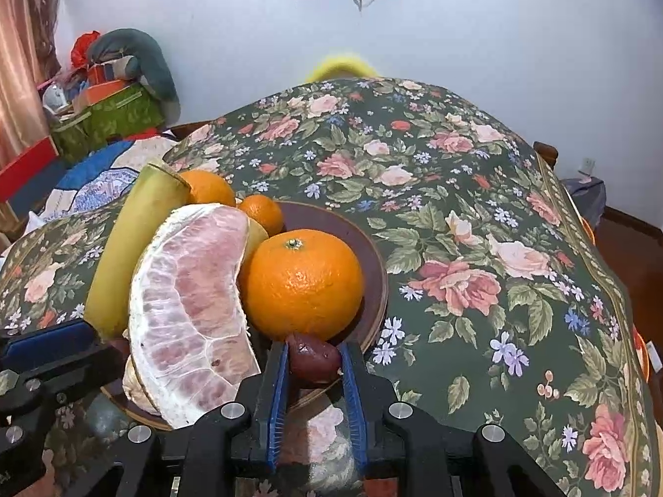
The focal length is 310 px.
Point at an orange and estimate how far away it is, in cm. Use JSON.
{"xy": [300, 282], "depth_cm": 13.1}
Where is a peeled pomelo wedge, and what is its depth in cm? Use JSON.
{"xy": [193, 353], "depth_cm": 10.3}
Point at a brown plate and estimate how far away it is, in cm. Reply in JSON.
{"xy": [300, 215], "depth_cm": 22.9}
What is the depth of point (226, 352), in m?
0.11
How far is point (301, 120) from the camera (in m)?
0.41
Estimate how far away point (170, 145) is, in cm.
77.7
